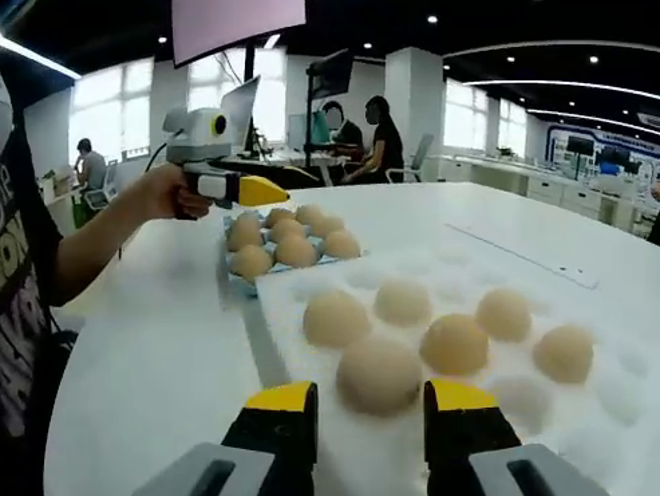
Looking at the spot at pixel 188,122 and the spot at pixel 398,363, the camera sits closer to the spot at pixel 398,363.
Looking through the camera, the egg tray at 248,279 is about 24.6 centimetres away.
The z-distance from the camera to the white tabletop at 151,362 is 17.7 centimetres.
The spot at pixel 388,209 has a depth from the camera of 59.9 centimetres.
The range from the camera to the spot at pixel 532,333 is 14.6 centimetres.
Between the spot at pixel 509,203 and the spot at pixel 323,141, the one closer to the camera is the spot at pixel 509,203.
The z-distance from the camera to the spot at pixel 212,137 is 29.4 centimetres.
